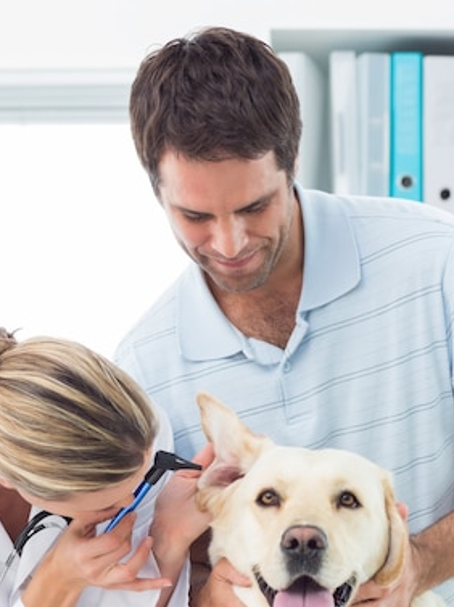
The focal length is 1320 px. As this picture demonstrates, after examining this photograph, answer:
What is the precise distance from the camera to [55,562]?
1.57 meters

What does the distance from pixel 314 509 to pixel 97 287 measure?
180 centimetres

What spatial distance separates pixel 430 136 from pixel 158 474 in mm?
1450

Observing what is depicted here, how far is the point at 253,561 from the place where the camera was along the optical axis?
1618 mm

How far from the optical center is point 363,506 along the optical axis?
159 centimetres

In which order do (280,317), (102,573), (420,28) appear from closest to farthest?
(102,573)
(280,317)
(420,28)

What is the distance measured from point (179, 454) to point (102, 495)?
0.36m

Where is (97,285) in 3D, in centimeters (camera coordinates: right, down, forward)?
(-32, -4, 330)

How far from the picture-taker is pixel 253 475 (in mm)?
1653

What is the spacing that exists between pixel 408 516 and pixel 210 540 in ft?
0.91

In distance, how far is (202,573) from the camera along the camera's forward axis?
1811mm

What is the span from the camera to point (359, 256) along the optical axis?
6.23ft

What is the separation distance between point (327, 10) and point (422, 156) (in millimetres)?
386

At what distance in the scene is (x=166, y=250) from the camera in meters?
3.29

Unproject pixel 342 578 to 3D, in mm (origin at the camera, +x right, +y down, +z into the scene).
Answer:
(134, 321, 1532)

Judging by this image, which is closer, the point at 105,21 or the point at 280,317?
the point at 280,317

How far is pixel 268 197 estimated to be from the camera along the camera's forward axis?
173 centimetres

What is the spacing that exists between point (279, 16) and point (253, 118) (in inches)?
51.5

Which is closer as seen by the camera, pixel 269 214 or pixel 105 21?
pixel 269 214

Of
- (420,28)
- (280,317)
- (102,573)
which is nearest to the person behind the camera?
(102,573)

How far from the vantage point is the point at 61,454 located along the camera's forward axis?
57.5 inches

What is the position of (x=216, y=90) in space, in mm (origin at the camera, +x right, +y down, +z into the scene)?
(-14, -267, 1687)

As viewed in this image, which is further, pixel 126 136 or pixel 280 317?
pixel 126 136
